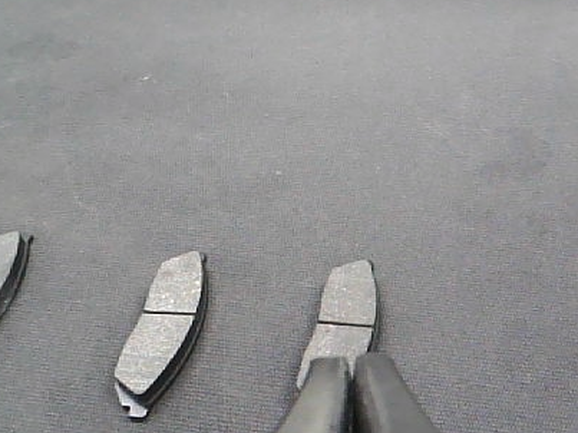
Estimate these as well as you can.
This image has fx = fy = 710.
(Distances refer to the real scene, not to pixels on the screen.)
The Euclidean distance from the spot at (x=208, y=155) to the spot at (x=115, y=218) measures 8.4 centimeters.
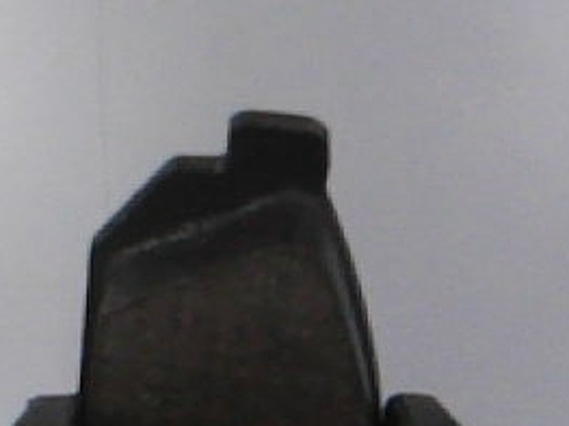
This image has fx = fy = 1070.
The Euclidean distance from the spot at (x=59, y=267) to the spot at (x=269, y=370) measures 117.8 centimeters.
